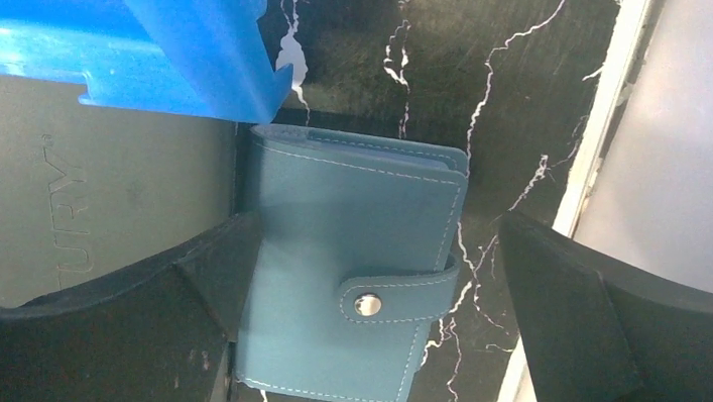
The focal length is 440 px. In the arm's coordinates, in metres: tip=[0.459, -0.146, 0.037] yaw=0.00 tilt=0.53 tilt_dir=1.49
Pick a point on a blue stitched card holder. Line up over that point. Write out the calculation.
Blue stitched card holder: pixel (355, 195)
Spot straight below the gripper: (378, 220)
Error right in the image: about -0.008 m
Error up in the image: about 0.010 m
Image right, in the arm's axes = (cos(yaw), sin(yaw)) = (cos(0.00), sin(0.00)) = (1.000, 0.000)
Image up, in the arm's axes = (-sin(yaw), cos(yaw)) = (0.000, 1.000)
Move = error right * image right + error up * image up = -0.008 * (1.000, 0.000) + 0.010 * (0.000, 1.000) = (-0.008, 0.010) m
New position = tip + move = (0.459, -0.146) + (-0.008, 0.010) = (0.451, -0.136) m
Distance to move = sqrt((-0.008)^2 + 0.010^2) = 0.013 m
Lined up to begin with (within 0.02 m)? 0.013 < 0.02, so yes
